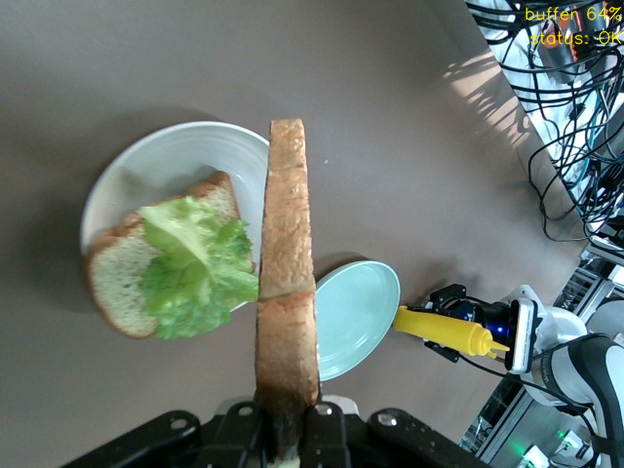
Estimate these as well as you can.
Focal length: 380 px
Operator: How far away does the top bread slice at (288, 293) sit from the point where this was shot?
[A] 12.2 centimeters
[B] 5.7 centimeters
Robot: A
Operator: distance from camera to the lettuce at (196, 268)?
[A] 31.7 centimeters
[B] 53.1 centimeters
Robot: A
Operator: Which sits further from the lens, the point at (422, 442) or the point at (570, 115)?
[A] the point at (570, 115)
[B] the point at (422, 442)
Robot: A
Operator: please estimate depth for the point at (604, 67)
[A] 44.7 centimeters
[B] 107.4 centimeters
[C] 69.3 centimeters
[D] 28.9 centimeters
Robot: C
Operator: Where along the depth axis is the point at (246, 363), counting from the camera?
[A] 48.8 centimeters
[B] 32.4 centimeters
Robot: A
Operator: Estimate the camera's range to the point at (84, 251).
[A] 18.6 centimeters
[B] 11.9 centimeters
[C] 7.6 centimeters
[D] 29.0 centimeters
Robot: D
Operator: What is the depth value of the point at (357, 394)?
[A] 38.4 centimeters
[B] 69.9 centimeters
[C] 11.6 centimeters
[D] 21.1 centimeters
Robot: B
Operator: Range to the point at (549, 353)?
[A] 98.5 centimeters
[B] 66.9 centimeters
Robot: B
